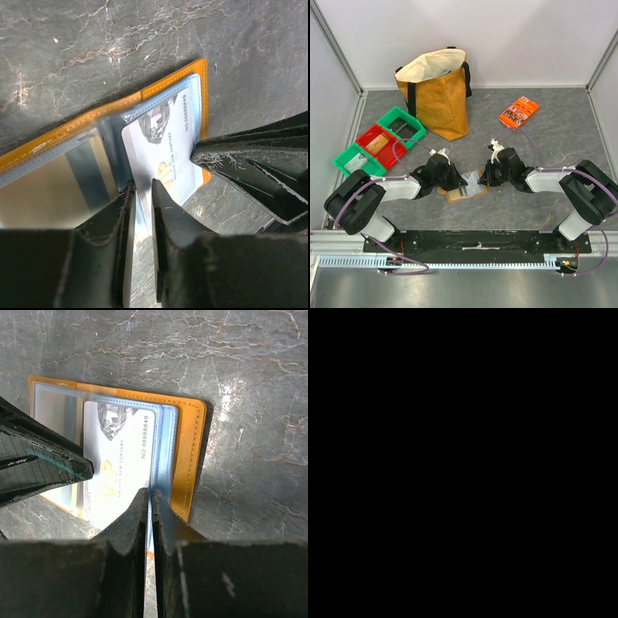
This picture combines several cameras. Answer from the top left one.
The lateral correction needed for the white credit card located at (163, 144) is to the right.
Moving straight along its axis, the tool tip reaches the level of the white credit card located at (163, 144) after 2.4 centimetres.
